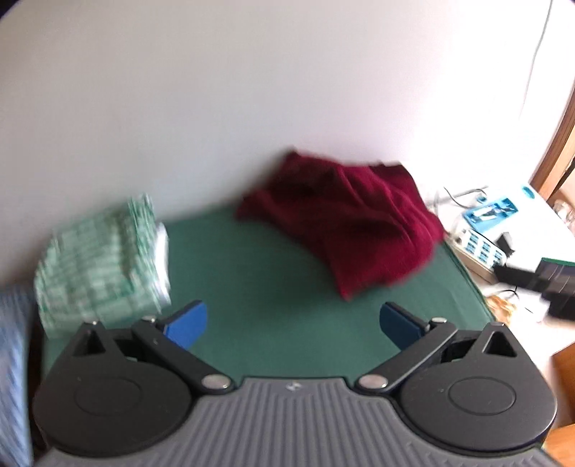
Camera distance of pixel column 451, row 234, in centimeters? Approximately 55.1 cm.
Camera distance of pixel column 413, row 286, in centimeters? Approximately 37.9 cm.
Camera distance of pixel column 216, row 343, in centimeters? Approximately 33.3 cm.
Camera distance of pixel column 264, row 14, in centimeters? Approximately 25.7 cm.
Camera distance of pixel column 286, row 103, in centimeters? Approximately 37.4 cm.
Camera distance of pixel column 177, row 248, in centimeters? Approximately 43.3 cm.
